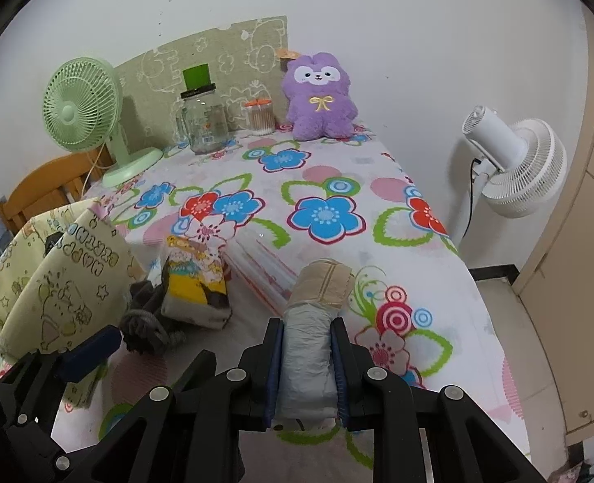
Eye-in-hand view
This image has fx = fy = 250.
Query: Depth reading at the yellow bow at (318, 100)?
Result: 16.7 in.
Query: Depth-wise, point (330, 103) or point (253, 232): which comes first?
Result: Point (253, 232).
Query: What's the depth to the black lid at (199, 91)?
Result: 15.5 in.
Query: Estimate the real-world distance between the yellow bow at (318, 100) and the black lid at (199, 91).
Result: 8.9 in.
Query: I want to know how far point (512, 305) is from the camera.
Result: 34.0 in.
